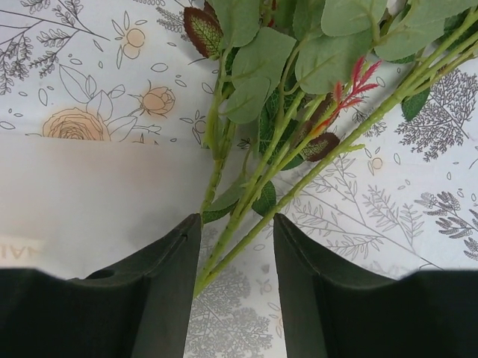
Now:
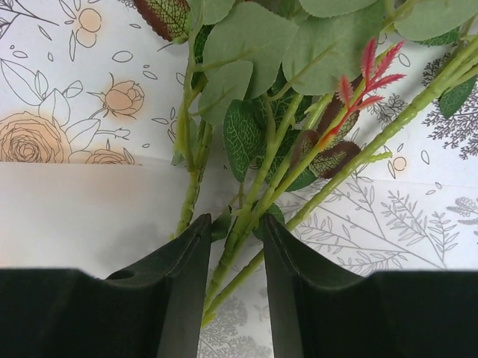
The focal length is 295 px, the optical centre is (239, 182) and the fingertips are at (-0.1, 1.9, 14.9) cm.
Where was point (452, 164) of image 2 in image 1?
[418, 165]
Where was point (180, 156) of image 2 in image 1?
[206, 147]
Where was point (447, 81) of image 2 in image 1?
[406, 91]
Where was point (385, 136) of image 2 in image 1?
[360, 131]
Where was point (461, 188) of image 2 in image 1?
[425, 184]
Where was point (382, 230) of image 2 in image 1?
[363, 218]
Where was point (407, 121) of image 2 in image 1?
[377, 121]
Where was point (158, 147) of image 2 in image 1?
[184, 141]
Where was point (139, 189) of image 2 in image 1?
[166, 176]
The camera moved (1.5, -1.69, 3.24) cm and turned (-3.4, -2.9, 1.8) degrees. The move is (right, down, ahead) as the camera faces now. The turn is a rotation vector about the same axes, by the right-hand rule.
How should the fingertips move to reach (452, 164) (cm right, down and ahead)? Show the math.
Same point in image 1: (418, 165)
Lens distortion: small
With the camera's turn undone = (418, 165) rotated by (3.4, 2.9, -1.8) degrees = (439, 140)
Parallax in y = 140 − 164 = -24 px
Pixels from centre = 140 − 182 = -42 px
Depth = (focal length × move down − pixels from centre × move ahead) / parallax = (295 × (-1.69) − (-42) × 3.24) / (-24) = (-498.55 − (-136.08)) / (-24) = -362.47 / (-24) = 15.1 cm
Right of the camera ≈ 11.1 cm
Down from the camera ≈ -0.9 cm
Offset = (right, down, depth) − fingertips = (11.1, -0.9, 15.1) − (-0.1, 1.9, 14.9) = (11.2, -2.8, 0.2) cm
Would the fingertips close on that exact spot? no
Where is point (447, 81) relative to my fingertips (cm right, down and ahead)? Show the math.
Same point in image 1: (406, 91)
Lens distortion: too large to triangulate
Depth ≈ 13.3 cm
Right of the camera = (x − centre x) × depth / focal length = (447 − 239) × 13.3 / 295 = 9.4 cm
Down from the camera = (y − centre y) × depth / focal length = (81 − 182) × 13.3 / 295 = -4.6 cm
Offset = (right, down, depth) − fingertips = (9.4, -4.6, 13.3) − (-0.1, 1.9, 14.9) = (9.5, -6.5, -1.6) cm
Would the fingertips close on that exact spot? no
